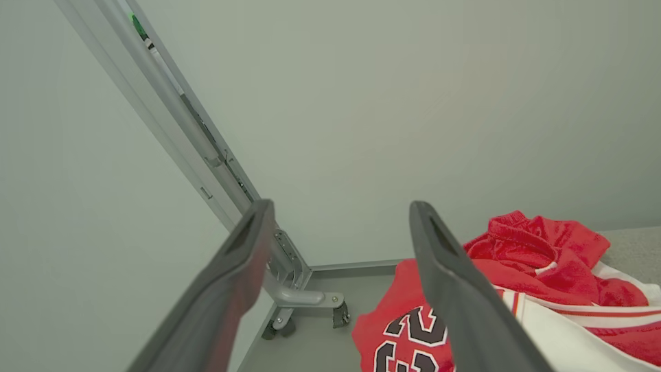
1. What's the depth of the garment at (578, 265) in this frame in cm? Digits only.
30.3
2. I'm trying to figure out how much farther back point (247, 362) is than point (522, 204). Any idea in cm? Digits only.
22.6
3. Pick the farther one: point (355, 273) or point (218, 226).
point (355, 273)
4. I need to know: is point (180, 318) nearer the camera than point (330, 127) is?
Yes
5. Point (247, 362) is how far from the garment at (578, 265) in cm? Digits only.
85.9
6. What depth does the camera see point (356, 215) at in cm? Digits only.
83.8
7. Report the point-to-point distance between point (356, 215) and point (355, 273). Measure in cm. Digits only.
24.7
8. Point (218, 226) to point (180, 318), how far in cm? Digits only.
78.8
